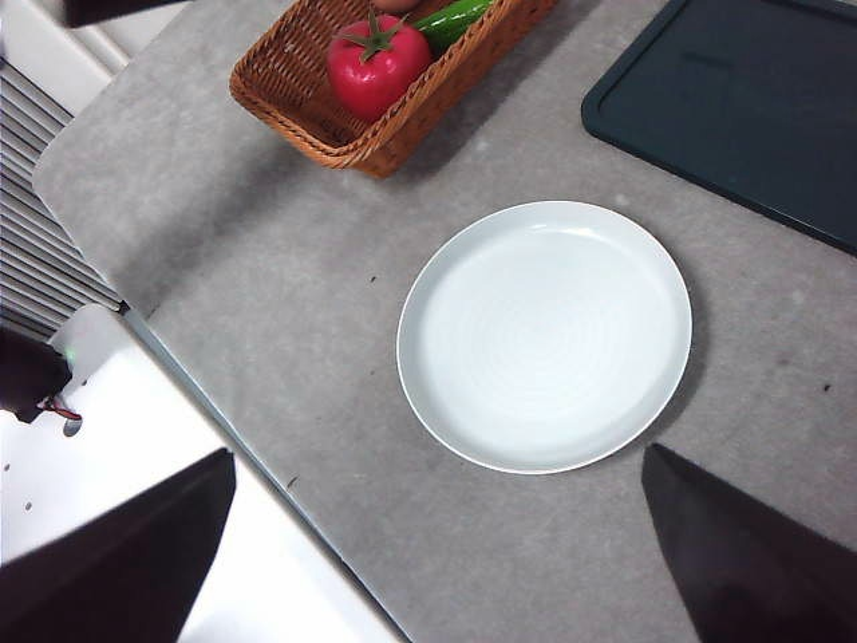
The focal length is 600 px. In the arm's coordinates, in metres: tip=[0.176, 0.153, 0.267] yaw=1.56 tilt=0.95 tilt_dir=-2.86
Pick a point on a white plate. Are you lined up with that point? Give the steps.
White plate: at (542, 336)
Going straight down, the gripper lands at: (609, 590)
Gap right in the image ≈ -0.021 m
Gap up in the image ≈ 0.149 m
Image right, in the arm's axes = (cos(yaw), sin(yaw)) = (cos(1.56), sin(1.56)) = (0.011, 1.000)
Image up, in the arm's axes = (-sin(yaw), cos(yaw)) = (-1.000, 0.011)
Move = gap right × image right + gap up × image up = -0.021 × (0.011, 1.000) + 0.149 × (-1.000, 0.011) = (-0.149, -0.019) m
Goal = tip + move = (0.176, 0.153) + (-0.149, -0.019) = (0.027, 0.134) m
Distance to move = √((-0.149)² + (-0.019)²) = 0.150 m
Lined up (within 0.02 m)? 0.150 ≥ 0.02, so no
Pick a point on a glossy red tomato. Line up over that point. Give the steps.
Glossy red tomato: at (376, 68)
Going straight down, the gripper lands at: (609, 590)
Gap right in the image ≈ -0.115 m
Gap up in the image ≈ 0.357 m
Image right, in the arm's axes = (cos(yaw), sin(yaw)) = (cos(1.56), sin(1.56)) = (0.011, 1.000)
Image up, in the arm's axes = (-sin(yaw), cos(yaw)) = (-1.000, 0.011)
Move = gap right × image right + gap up × image up = -0.115 × (0.011, 1.000) + 0.357 × (-1.000, 0.011) = (-0.358, -0.111) m
Goal = tip + move = (0.176, 0.153) + (-0.358, -0.111) = (-0.182, 0.042) m
Distance to move = √((-0.358)² + (-0.111)²) = 0.375 m
Lined up before moving (within 0.02 m)? 0.375 ≥ 0.02, so no
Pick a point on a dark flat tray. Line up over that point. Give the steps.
Dark flat tray: at (730, 109)
Going straight down, the gripper lands at: (609, 590)
Gap right in the image ≈ 0.120 m
Gap up in the image ≈ 0.292 m
Image right, in the arm's axes = (cos(yaw), sin(yaw)) = (cos(1.56), sin(1.56)) = (0.011, 1.000)
Image up, in the arm's axes = (-sin(yaw), cos(yaw)) = (-1.000, 0.011)
Move = gap right × image right + gap up × image up = 0.120 × (0.011, 1.000) + 0.292 × (-1.000, 0.011) = (-0.291, 0.123) m
Goal = tip + move = (0.176, 0.153) + (-0.291, 0.123) = (-0.115, 0.276) m
Distance to move = √((-0.291)² + 0.123²) = 0.316 m
Lined up before moving (within 0.02 m)? 0.316 ≥ 0.02, so no
